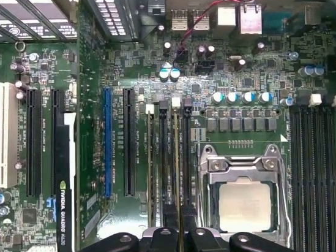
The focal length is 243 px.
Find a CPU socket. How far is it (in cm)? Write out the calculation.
Pixel: (245, 200)
Edge pixels: (197, 195), (286, 194)
Size in the image = sqrt((286 - 197)**2 + (195 - 194)**2) = 89 px
Physical size ~ 7.6 cm
Distance from the camera = focal length * physical size / size in the image = 243 * 7.6 / 89 = 20.8 cm
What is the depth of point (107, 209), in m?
0.207
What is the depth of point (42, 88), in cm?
21.0
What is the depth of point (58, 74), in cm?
21.1
